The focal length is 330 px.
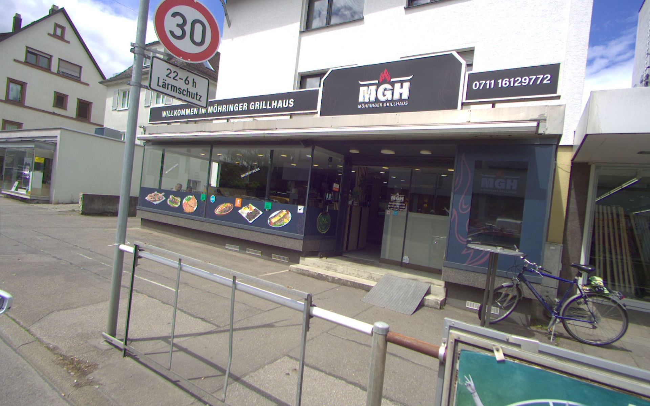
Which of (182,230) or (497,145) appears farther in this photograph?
(182,230)

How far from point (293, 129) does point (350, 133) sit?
1.67 meters

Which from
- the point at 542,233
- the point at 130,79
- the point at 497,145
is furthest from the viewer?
the point at 497,145

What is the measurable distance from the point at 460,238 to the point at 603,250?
14.5 feet

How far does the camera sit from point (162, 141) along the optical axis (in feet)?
32.8

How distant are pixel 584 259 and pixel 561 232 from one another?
68cm

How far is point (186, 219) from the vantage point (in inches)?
362

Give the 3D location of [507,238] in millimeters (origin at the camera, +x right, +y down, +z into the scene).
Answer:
(2785, 384, 5148)

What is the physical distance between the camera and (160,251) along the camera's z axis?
7597mm

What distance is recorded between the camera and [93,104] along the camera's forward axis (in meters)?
28.1

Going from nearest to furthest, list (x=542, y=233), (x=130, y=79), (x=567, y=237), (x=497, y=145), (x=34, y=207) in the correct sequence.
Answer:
(x=130, y=79) → (x=542, y=233) → (x=497, y=145) → (x=567, y=237) → (x=34, y=207)

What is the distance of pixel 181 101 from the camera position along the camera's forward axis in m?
3.27

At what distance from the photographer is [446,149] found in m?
5.87

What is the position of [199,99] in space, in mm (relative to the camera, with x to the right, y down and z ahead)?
(-1293, -1104, 3400)

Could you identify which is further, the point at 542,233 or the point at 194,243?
the point at 194,243

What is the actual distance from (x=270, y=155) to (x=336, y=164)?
1922mm

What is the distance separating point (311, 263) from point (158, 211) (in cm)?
560

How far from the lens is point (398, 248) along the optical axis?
7.55 m

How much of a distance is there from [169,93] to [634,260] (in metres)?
10.2

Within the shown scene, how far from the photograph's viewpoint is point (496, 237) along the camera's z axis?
5.25 metres

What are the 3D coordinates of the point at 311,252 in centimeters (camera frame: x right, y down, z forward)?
(-33, 85, 738)

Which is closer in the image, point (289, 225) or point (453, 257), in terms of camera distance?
point (453, 257)

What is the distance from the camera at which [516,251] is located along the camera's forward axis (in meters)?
5.08
